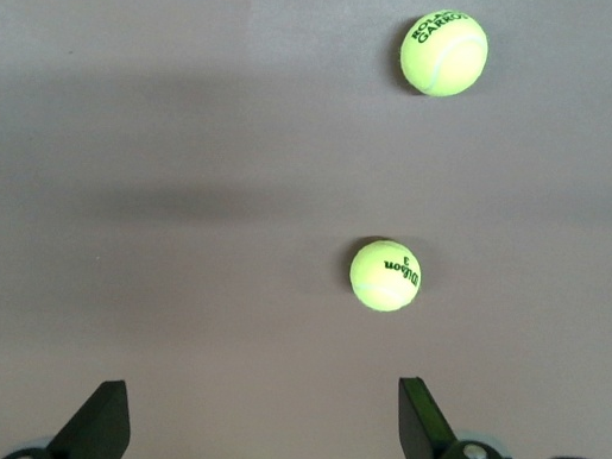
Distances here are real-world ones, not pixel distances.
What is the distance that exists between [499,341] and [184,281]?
1.177 ft

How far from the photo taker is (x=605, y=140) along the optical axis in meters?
0.447

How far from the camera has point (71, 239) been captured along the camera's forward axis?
0.465 metres

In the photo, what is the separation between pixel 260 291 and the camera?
49.5 cm

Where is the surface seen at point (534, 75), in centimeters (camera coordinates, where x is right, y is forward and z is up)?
(21.0, 42.2, 14.2)

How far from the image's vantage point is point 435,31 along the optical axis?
1.164ft

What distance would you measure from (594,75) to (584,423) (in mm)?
418

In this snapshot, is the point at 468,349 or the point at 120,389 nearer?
the point at 120,389

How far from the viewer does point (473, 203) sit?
466 millimetres

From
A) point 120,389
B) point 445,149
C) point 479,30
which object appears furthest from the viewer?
point 445,149

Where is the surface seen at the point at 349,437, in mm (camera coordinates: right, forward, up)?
(54, 574, -256)

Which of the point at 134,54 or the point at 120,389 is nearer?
the point at 120,389

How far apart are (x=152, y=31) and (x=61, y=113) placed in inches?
4.60

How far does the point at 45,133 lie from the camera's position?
0.426 m

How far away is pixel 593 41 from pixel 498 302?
0.272m

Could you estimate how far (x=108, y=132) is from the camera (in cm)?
42.7

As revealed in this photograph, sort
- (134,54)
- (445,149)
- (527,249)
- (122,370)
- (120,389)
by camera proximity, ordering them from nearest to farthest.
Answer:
(120,389)
(134,54)
(445,149)
(527,249)
(122,370)

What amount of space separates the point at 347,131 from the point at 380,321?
0.215 m

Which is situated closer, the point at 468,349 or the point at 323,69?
the point at 323,69

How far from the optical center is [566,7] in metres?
0.402

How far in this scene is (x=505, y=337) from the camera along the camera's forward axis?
52.6cm

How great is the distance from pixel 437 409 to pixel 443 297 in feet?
1.297

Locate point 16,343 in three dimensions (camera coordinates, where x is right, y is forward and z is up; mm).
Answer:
(-328, 509, -128)
